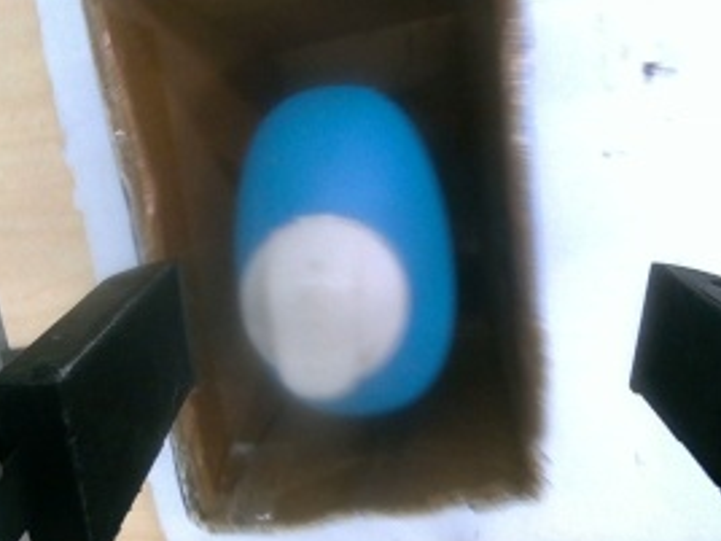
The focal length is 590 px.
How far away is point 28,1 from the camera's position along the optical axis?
1.050ft

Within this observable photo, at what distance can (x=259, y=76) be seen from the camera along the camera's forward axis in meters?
0.259

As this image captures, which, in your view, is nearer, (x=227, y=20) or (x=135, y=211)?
(x=135, y=211)

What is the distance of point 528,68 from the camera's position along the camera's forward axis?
0.922 ft

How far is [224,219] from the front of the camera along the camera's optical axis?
7.78 inches

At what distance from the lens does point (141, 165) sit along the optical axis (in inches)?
5.77

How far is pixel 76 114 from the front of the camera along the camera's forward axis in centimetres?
31.7

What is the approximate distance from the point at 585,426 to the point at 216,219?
22.5 centimetres

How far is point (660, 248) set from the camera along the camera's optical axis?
0.288 m

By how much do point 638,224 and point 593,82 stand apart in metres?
0.073

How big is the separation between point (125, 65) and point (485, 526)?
0.964 ft

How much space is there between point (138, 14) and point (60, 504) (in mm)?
128

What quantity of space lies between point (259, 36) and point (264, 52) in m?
0.025

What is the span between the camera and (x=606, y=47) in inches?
10.84

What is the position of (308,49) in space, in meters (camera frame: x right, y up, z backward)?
(-0.026, 0.108, -0.286)

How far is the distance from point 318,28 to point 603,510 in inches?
11.23

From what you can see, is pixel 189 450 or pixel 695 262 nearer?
pixel 189 450

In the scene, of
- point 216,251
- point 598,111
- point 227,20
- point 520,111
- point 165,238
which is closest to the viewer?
point 520,111

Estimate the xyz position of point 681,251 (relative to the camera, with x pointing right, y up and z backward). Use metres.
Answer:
(0.158, 0.009, -0.287)

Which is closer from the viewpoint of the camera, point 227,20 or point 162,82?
point 162,82

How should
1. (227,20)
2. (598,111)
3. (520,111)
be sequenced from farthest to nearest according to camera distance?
(598,111) > (227,20) > (520,111)

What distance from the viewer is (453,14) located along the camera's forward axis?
274 millimetres

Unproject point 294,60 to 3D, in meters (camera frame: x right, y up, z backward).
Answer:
(-0.033, 0.104, -0.288)
